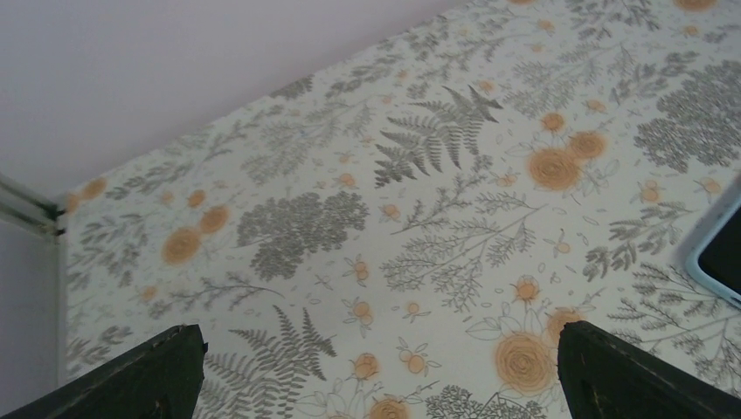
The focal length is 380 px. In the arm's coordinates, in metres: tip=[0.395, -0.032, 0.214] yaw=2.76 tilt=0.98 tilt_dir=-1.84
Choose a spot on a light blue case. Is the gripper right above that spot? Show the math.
Light blue case: pixel (703, 278)
Going straight down, the gripper lands at: (428, 400)
Gap right in the picture: about 0.201 m
Gap up in the picture: about 0.074 m
Picture right, in the arm's axes = (cos(yaw), sin(yaw)) = (cos(2.76), sin(2.76)) = (-0.928, 0.372)
Picture up, in the arm's axes = (-sin(yaw), cos(yaw)) = (-0.372, -0.928)
Move = gap right * picture right + gap up * picture up = 0.201 * (-0.928, 0.372) + 0.074 * (-0.372, -0.928) = (-0.214, 0.006) m
Target = tip + move = (0.395, -0.032) + (-0.214, 0.006) = (0.181, -0.026) m
Length of the move = sqrt((-0.214)^2 + 0.006^2) = 0.214 m
Lined up (within 0.02 m)? 0.214 >= 0.02, so no
